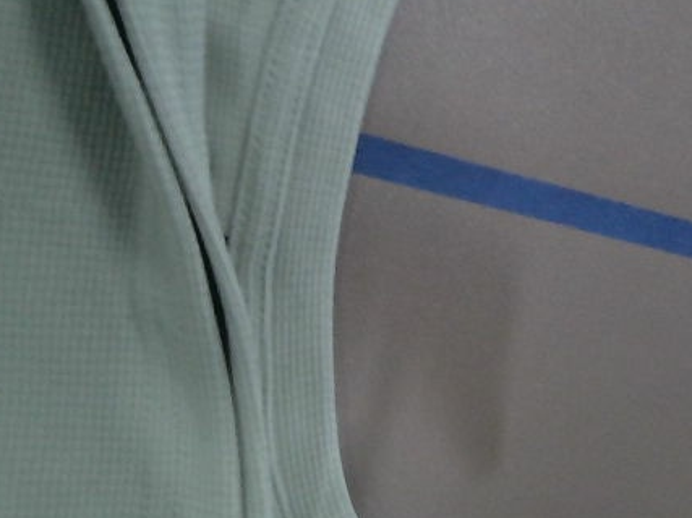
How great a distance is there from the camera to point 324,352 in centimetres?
18.5

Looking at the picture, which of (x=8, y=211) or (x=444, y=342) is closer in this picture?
(x=8, y=211)

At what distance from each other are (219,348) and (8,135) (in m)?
0.064

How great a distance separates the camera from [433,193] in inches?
7.48

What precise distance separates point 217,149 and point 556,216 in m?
0.089

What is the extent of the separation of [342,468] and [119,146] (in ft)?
0.309

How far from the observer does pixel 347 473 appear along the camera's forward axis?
0.190m

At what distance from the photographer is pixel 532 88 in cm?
19.4

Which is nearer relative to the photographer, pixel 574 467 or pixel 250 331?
pixel 250 331

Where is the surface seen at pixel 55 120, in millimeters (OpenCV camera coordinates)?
(-63, -30, 168)

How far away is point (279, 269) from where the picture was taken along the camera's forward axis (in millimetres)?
181

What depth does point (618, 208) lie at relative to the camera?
0.202 meters

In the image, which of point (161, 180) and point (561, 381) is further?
point (561, 381)

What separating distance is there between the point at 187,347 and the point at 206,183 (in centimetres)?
3.8

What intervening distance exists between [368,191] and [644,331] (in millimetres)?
89

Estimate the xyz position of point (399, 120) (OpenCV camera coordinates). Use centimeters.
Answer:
(1.3, -3.4, 18.7)

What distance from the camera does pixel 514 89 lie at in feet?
0.634

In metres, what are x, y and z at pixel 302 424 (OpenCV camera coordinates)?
(-0.011, 0.041, 0.184)

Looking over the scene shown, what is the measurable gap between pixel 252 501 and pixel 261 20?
0.113 m

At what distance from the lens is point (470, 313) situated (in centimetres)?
19.4

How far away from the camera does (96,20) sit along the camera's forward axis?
16.7 centimetres
